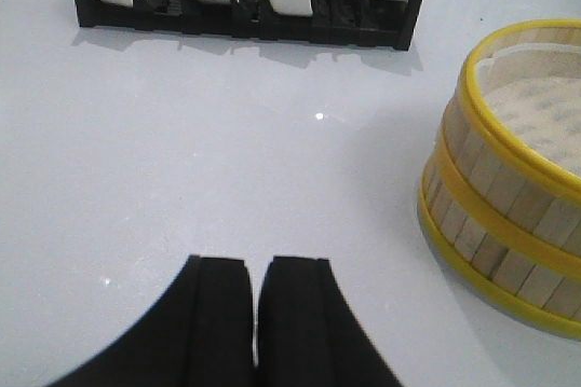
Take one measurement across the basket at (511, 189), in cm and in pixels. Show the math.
Real size ≈ 19.9 cm
Opposite edges: (510, 27), (510, 312)
Size in pixels = 312 - 27 = 285 px
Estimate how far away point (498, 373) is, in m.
0.352
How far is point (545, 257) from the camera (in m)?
0.338
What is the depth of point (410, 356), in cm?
35.7
